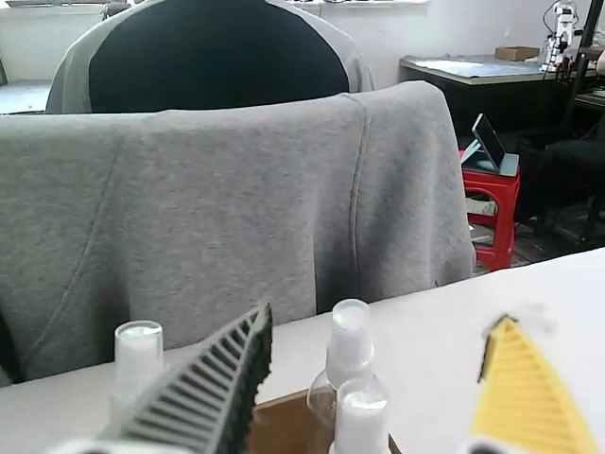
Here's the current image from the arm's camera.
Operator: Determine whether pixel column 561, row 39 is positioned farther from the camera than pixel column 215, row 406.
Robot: yes
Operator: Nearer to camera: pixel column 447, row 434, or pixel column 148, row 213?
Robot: pixel column 447, row 434
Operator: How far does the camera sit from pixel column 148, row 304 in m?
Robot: 0.367 m
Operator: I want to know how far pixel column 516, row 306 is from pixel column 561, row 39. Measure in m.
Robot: 1.838 m
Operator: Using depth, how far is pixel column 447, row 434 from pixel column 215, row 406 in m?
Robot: 0.252 m
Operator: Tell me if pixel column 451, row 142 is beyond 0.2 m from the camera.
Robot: yes
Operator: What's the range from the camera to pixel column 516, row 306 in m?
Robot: 0.382 m
